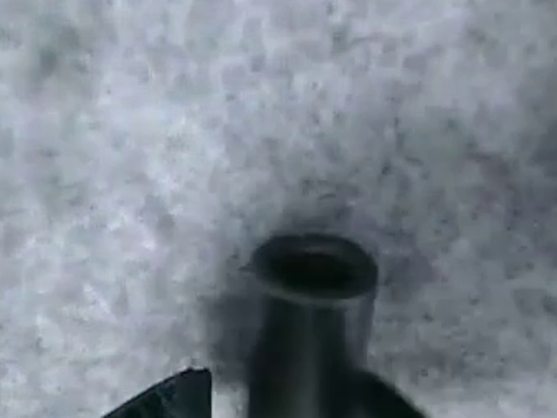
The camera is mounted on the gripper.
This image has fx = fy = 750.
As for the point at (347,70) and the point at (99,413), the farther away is the point at (99,413).
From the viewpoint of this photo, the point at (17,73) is 3.8 inches away.
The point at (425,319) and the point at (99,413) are 2.3 inches apart.
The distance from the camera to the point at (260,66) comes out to 3.8 inches.
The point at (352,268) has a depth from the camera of 4.0 inches.
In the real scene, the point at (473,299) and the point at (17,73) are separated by 2.9 inches, point to point.
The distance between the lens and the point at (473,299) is 4.6 inches.
